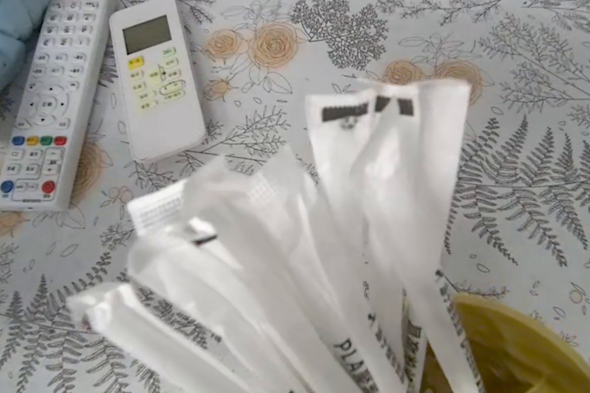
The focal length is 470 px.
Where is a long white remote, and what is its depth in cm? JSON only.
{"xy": [37, 175], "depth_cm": 33.1}
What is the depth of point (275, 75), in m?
0.369
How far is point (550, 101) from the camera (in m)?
0.346
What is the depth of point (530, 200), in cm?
32.1
